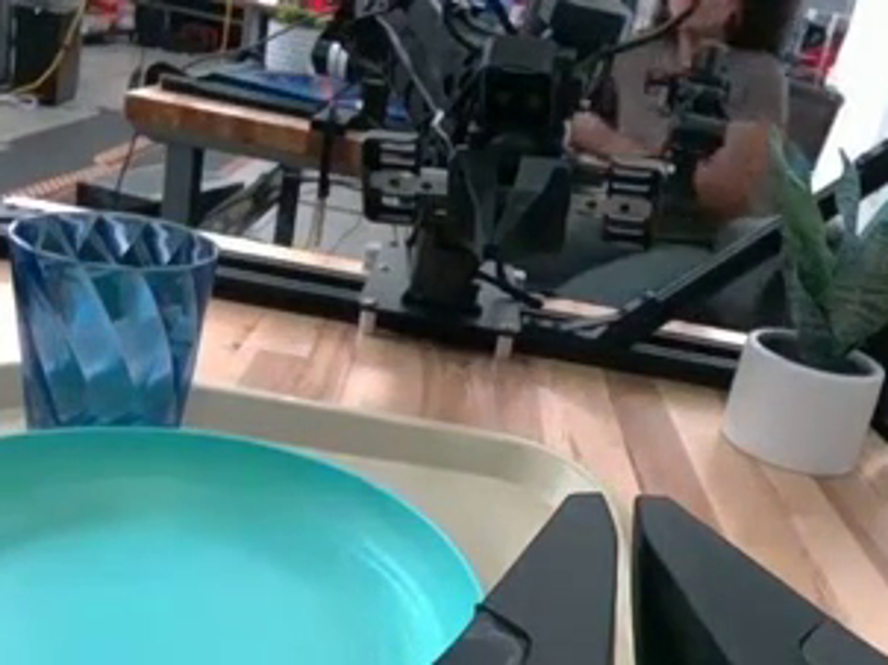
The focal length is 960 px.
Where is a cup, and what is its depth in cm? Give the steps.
Position in the image: (116, 269)
Edges: (112, 214), (116, 423)
Size in pixels = sqrt((116 - 112)^2 + (423 - 214)^2) = 209 px
True size ≈ 9.9 cm
Distance from the camera = focal length * true size / size in pixels = 960 * 9.9 / 209 = 45.5 cm
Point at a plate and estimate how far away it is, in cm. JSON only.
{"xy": [63, 578], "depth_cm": 37.3}
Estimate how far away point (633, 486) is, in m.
0.577
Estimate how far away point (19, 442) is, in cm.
40.2
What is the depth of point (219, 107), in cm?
166.2
